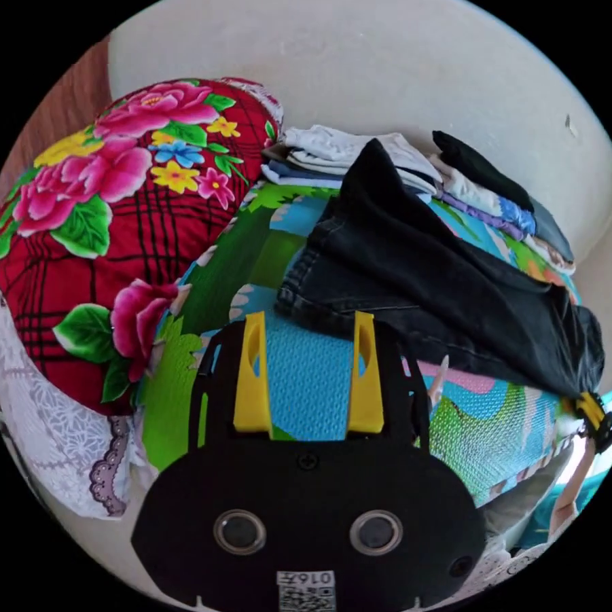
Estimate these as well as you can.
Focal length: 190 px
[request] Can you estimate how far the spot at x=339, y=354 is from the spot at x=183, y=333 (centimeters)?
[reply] Going straight from the spot at x=183, y=333 to the spot at x=339, y=354 covers 21.7 centimetres.
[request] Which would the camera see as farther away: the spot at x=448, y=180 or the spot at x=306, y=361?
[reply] Of the spot at x=448, y=180 and the spot at x=306, y=361, the one sitting further away is the spot at x=448, y=180.
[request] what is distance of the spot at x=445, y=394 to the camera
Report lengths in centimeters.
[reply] The distance between the lens and the spot at x=445, y=394 is 20.4 centimetres.
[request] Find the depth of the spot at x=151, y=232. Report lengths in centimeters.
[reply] From where the picture was taken, the spot at x=151, y=232 is about 19.2 centimetres away.
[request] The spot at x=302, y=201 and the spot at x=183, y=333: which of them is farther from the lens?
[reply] Of the spot at x=302, y=201 and the spot at x=183, y=333, the more distant from the viewpoint is the spot at x=302, y=201.
